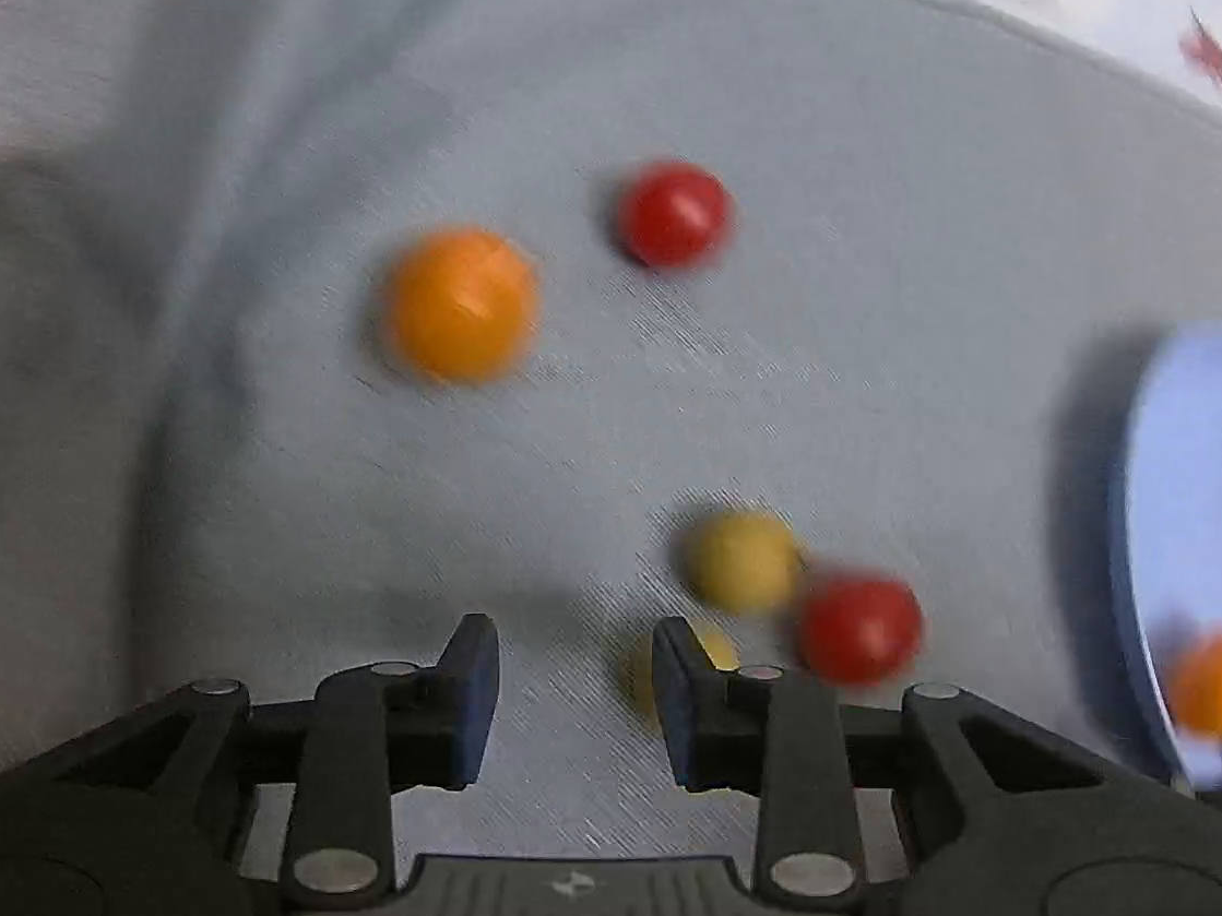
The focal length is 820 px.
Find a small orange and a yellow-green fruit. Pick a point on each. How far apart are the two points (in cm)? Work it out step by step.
Small orange: pixel (464, 297), depth ≈ 18.5 cm
Yellow-green fruit: pixel (743, 563), depth ≈ 19.1 cm
Offset in the image plane ≈ 9.1 cm
Depth offset = 19.1 - 18.5 = 0.6 cm
Distance = √(offset in the image plane² + depth offset²) = √(9.1² + 0.6²) = 9.1 cm
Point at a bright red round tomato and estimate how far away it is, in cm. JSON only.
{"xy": [858, 622], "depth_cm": 19.1}
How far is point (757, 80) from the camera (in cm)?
27.0
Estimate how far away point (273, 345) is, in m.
0.21
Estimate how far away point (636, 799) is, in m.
0.19
